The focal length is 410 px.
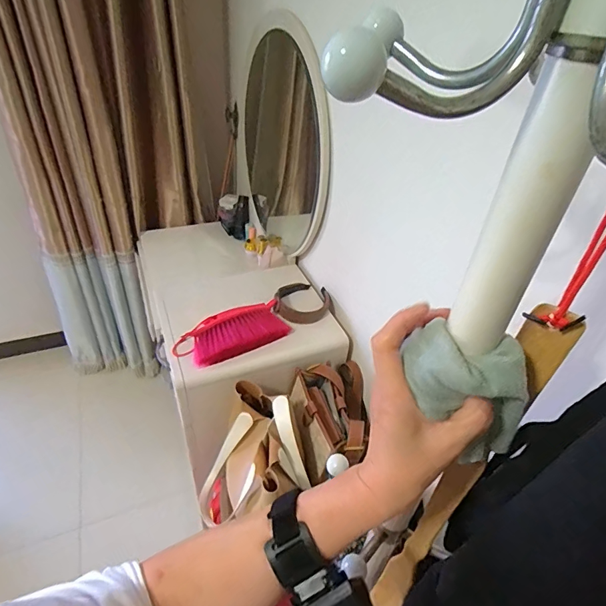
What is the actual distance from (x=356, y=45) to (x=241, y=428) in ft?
2.579

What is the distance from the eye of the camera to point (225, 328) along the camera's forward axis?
2.907 feet

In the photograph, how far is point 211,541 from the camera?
1.035ft

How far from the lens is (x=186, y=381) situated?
2.761 feet

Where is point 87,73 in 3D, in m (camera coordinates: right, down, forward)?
(-0.643, -0.687, 1.211)

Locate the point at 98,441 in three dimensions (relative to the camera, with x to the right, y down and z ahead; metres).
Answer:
(-0.946, 0.640, 1.873)

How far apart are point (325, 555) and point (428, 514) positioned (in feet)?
0.565

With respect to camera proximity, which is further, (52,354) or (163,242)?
(52,354)

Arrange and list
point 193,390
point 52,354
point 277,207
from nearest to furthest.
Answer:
point 193,390 < point 277,207 < point 52,354

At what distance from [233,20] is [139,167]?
22.78 inches

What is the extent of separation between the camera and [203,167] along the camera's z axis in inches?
59.47

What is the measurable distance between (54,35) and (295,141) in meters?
0.774

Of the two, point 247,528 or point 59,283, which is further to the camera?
point 59,283

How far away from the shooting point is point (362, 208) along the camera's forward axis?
0.953m

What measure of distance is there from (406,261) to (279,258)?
374 millimetres

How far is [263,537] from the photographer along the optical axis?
0.306m

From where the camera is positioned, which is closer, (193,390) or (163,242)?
(193,390)

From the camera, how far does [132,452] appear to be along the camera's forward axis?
1.853 metres

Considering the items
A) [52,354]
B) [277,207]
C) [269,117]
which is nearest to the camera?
[269,117]

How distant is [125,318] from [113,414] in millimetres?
505

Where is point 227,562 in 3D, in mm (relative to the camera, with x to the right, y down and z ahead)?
(-56, 193, 301)

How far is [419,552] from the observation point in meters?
0.447

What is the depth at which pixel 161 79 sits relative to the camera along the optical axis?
1.306 m
